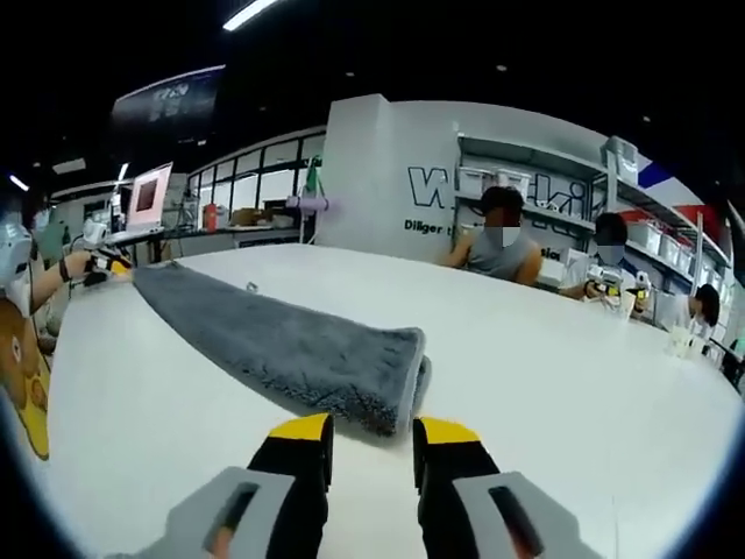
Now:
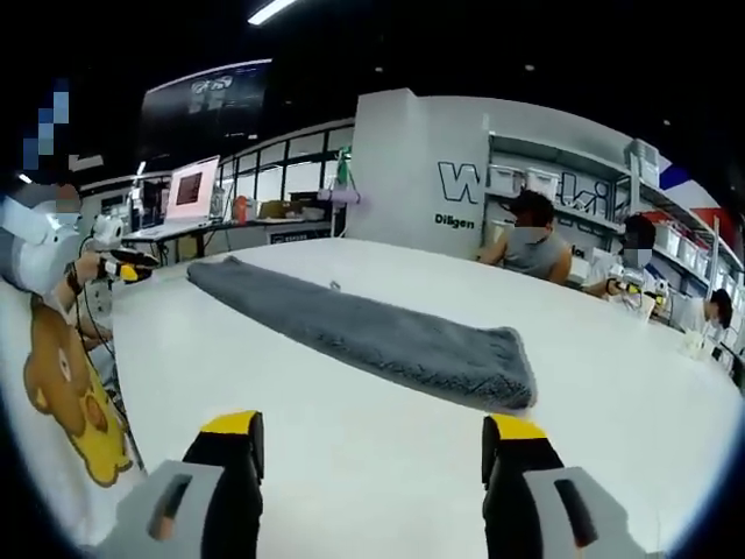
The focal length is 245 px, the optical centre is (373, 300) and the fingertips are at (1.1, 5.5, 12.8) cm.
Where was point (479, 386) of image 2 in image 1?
[321, 398]
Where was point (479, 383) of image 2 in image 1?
[321, 395]
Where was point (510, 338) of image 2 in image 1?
[412, 340]
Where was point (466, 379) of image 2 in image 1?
[311, 387]
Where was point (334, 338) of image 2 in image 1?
[210, 336]
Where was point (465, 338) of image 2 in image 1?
[353, 340]
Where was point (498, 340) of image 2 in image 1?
[398, 343]
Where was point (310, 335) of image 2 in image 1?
[194, 334]
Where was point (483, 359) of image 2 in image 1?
[356, 366]
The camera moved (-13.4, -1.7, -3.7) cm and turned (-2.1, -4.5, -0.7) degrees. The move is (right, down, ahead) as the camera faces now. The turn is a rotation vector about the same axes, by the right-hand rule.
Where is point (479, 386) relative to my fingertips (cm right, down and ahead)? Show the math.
Match in image 1: (321, 398)
Lens distortion: too large to triangulate
Depth ≈ 22.2 cm
Right of the camera ≈ 10.7 cm
Down from the camera ≈ 8.7 cm
From the fingertips = (right, down, depth) - fingertips = (10.7, 8.7, 22.2) - (1.1, 5.5, 12.8) = (9.6, 3.2, 9.4) cm
Would the fingertips close on that exact spot? no
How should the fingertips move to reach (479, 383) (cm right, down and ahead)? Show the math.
Match in image 1: (321, 395)
Lens distortion: too large to triangulate
Depth ≈ 22.3 cm
Right of the camera ≈ 10.7 cm
Down from the camera ≈ 8.5 cm
From the fingertips = (right, down, depth) - fingertips = (10.7, 8.5, 22.3) - (1.1, 5.5, 12.8) = (9.6, 3.0, 9.5) cm
Would the fingertips close on that exact spot? no
